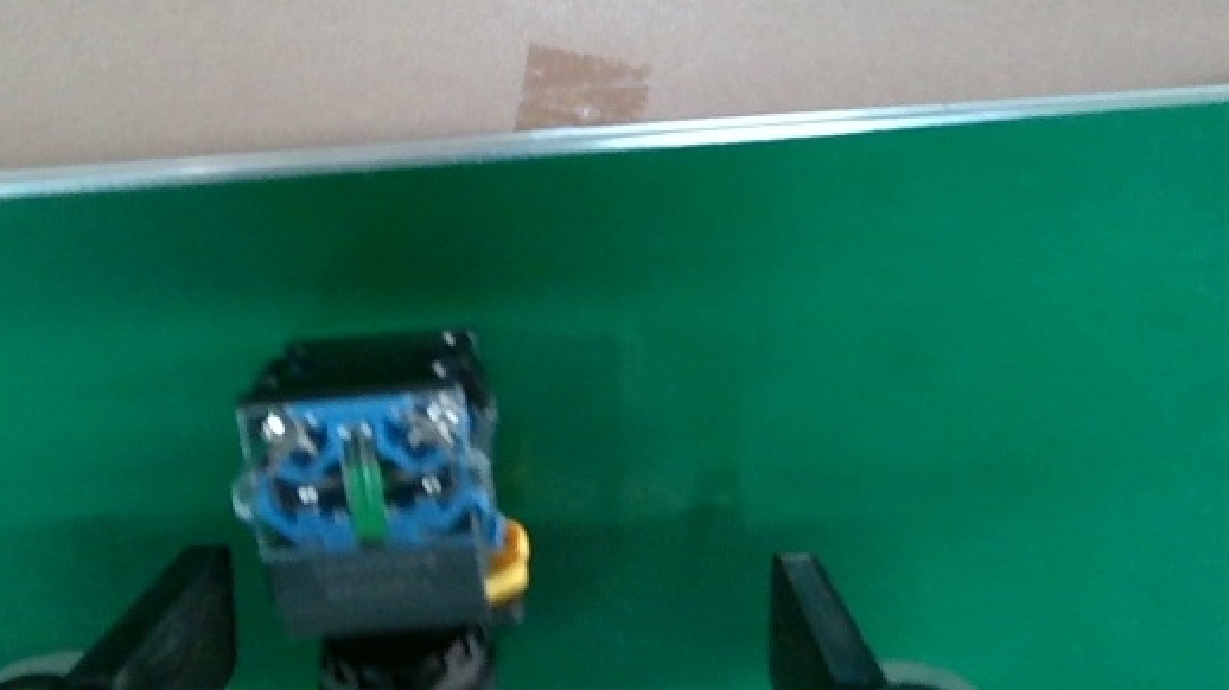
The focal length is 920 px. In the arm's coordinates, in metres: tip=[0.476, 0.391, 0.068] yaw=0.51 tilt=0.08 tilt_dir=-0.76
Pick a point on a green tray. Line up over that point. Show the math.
Green tray: at (1000, 368)
Where the gripper would land: (510, 577)
Offset right in the picture ≈ 0.088 m
Offset up in the picture ≈ 0.036 m
Picture right, in the arm's axes = (cos(yaw), sin(yaw)) = (cos(0.51), sin(0.51)) = (0.873, 0.488)
Picture up, in the arm's axes = (-sin(yaw), cos(yaw)) = (-0.488, 0.873)
Move = offset right · picture right + offset up · picture up = 0.088 · (0.873, 0.488) + 0.036 · (-0.488, 0.873) = (0.059, 0.074) m
Goal = tip + move = (0.476, 0.391) + (0.059, 0.074) = (0.535, 0.465) m
Length of the move = √(0.059² + 0.074²) = 0.095 m
Lined up already (within 0.02 m)? 0.095 ≥ 0.02, so no
